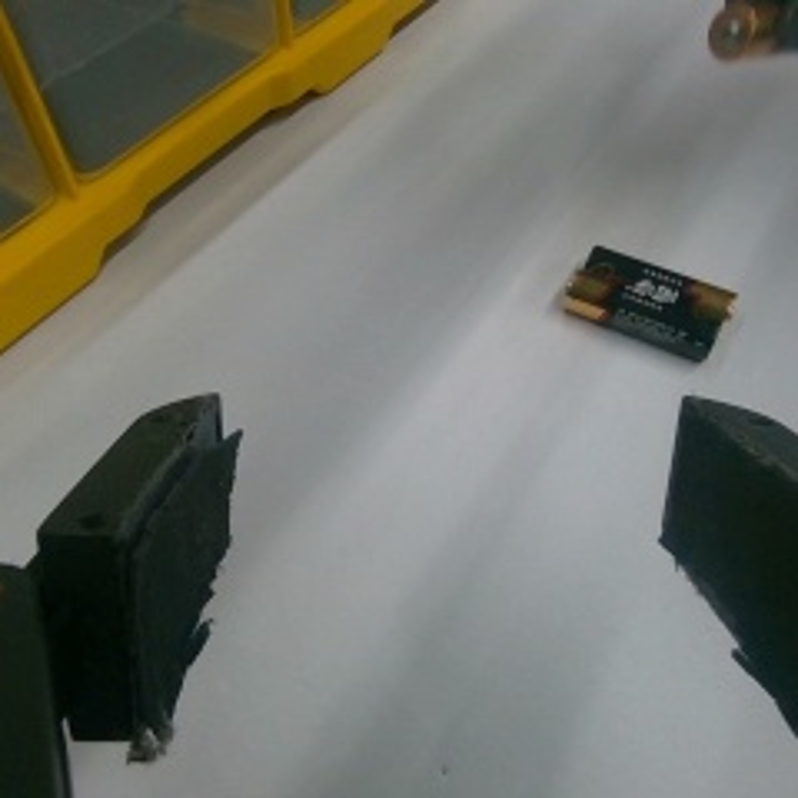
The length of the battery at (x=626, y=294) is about 50 millimeters.
